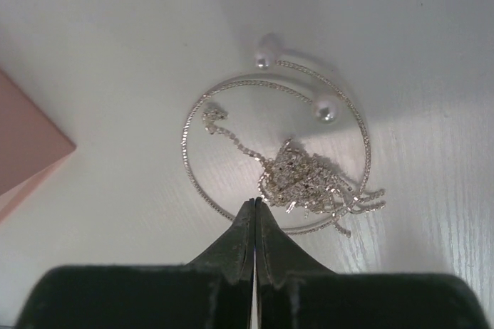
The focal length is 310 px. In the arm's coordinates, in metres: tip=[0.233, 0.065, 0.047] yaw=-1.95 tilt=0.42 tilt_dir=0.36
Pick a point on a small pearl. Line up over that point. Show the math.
Small pearl: pixel (326, 108)
Going straight down, the gripper lands at: (274, 166)
Gap right in the picture ≈ 0.025 m
Gap up in the picture ≈ 0.039 m
Picture right, in the arm's axes = (cos(yaw), sin(yaw)) = (cos(-1.95), sin(-1.95)) = (-0.370, -0.929)
Picture up, in the arm's axes = (-sin(yaw), cos(yaw)) = (0.929, -0.370)
Move = gap right × picture right + gap up × picture up = 0.025 × (-0.370, -0.929) + 0.039 × (0.929, -0.370) = (0.027, -0.038) m
New position = tip + move = (0.233, 0.065) + (0.027, -0.038) = (0.260, 0.027) m
Distance to move = √(0.027² + (-0.038)²) = 0.047 m
Lined up before the move (within 0.02 m)? 0.047 ≥ 0.02, so no
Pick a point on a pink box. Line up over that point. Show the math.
Pink box: pixel (11, 146)
Going straight down, the gripper lands at: (274, 166)
Gap right in the picture ≈ -0.155 m
Gap up in the picture ≈ 0.007 m
Picture right, in the arm's axes = (cos(yaw), sin(yaw)) = (cos(-1.95), sin(-1.95)) = (-0.370, -0.929)
Picture up, in the arm's axes = (-sin(yaw), cos(yaw)) = (0.929, -0.370)
Move = gap right × picture right + gap up × picture up = -0.155 × (-0.370, -0.929) + 0.007 × (0.929, -0.370) = (0.064, 0.141) m
New position = tip + move = (0.233, 0.065) + (0.064, 0.141) = (0.297, 0.206) m
Distance to move = √(0.064² + 0.141²) = 0.155 m
Lined up before the move (within 0.02 m)? 0.155 ≥ 0.02, so no
